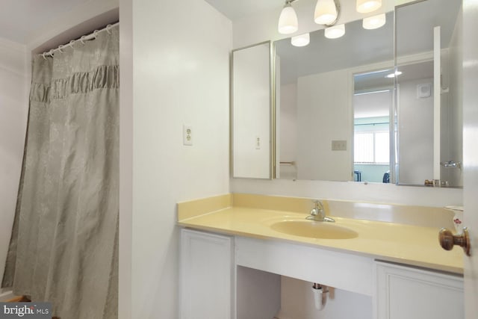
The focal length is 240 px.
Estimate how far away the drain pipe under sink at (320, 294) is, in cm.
138.9
